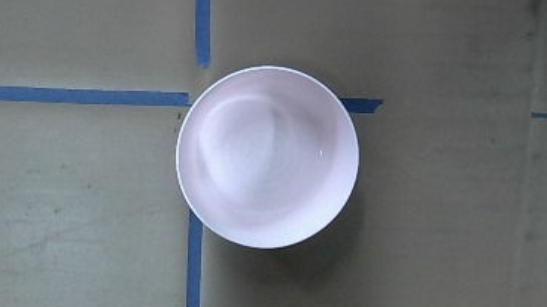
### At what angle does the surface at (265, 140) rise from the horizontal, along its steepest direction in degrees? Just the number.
2

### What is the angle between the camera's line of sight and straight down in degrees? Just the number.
9

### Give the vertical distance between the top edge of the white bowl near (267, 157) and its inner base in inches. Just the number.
1.7

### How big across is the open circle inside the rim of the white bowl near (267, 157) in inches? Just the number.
4.4

